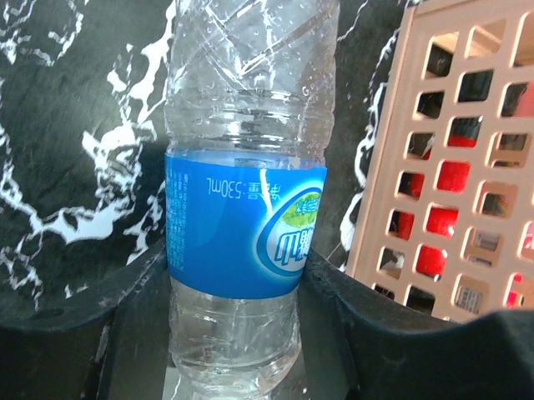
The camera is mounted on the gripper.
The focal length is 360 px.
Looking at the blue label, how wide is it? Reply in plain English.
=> The breadth of the blue label is about 45 mm.
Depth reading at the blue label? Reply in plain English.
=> The z-distance from the camera to the blue label is 98 mm.
